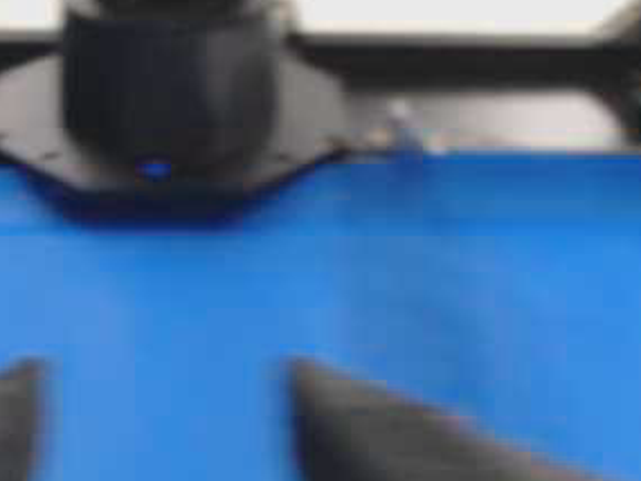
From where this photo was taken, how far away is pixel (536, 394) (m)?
Approximately 0.668 m

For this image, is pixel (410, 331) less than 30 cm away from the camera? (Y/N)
N

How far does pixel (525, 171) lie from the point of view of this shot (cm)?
Approximately 80.8 cm

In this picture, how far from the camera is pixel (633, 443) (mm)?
Approximately 641 mm

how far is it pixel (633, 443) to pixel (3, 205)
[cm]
Approximately 34.9 cm

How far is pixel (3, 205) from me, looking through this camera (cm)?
Approximately 76.6 cm

